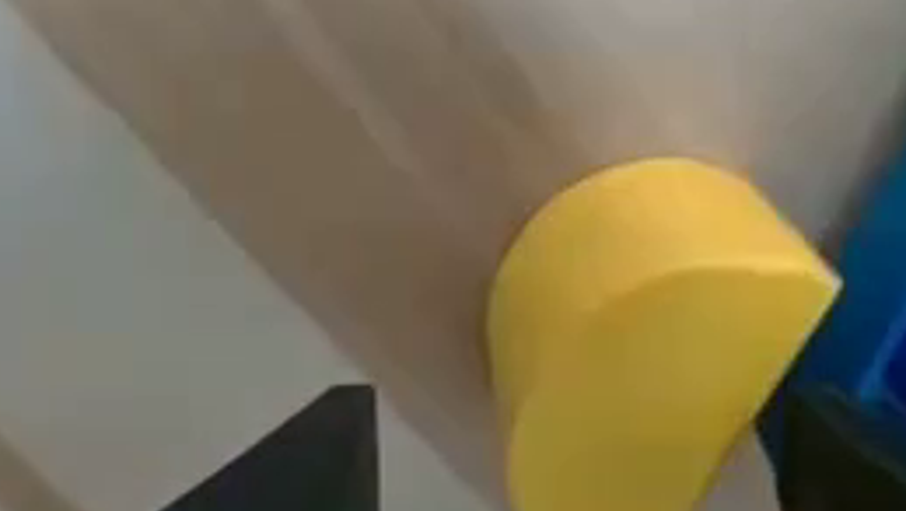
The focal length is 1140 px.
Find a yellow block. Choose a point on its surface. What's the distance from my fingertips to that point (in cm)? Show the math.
Where the fingertips would meet: pixel (597, 435), depth ≈ 10.9 cm
Yellow block: pixel (666, 288), depth ≈ 10.1 cm
Forward = object depth − fingertip depth = 10.1 − 10.9 = -0.8 cm
Right of the fingertips ≈ 0.5 cm
Down from the fingertips ≈ -1.4 cm
Straight-line distance = √(forward² + right² + down²) = √((-0.8)² + 0.5² + (-1.4)²) = 1.7 cm
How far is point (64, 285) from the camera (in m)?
0.122
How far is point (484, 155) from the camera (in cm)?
12.0
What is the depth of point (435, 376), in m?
0.130
